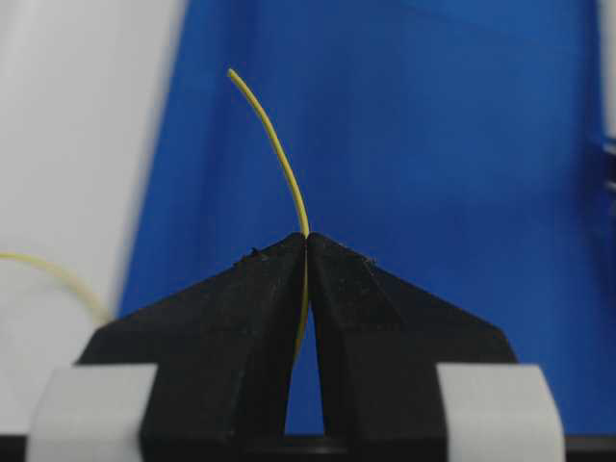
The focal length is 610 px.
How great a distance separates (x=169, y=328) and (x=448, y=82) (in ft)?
1.19

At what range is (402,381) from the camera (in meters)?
0.07

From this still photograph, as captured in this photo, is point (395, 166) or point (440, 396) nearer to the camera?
point (440, 396)

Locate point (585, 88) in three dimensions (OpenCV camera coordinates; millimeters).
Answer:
(212, -102, 449)

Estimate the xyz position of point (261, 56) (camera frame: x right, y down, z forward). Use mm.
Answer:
(-21, -103, 369)

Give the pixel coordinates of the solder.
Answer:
[274, 145]

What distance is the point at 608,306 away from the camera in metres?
0.40

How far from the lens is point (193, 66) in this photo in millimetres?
359

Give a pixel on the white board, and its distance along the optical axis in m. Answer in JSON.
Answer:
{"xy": [78, 145], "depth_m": 0.318}

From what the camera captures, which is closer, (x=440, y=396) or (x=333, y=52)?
(x=440, y=396)

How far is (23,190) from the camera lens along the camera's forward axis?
0.30 metres

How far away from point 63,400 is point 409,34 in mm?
381

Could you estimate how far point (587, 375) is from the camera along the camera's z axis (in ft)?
1.25

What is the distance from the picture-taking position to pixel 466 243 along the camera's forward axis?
0.37 meters

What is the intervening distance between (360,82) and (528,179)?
0.13 metres

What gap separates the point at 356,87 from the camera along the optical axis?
1.245 feet

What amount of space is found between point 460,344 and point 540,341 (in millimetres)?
330

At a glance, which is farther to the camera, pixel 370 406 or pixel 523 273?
pixel 523 273

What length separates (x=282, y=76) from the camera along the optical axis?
1.206ft
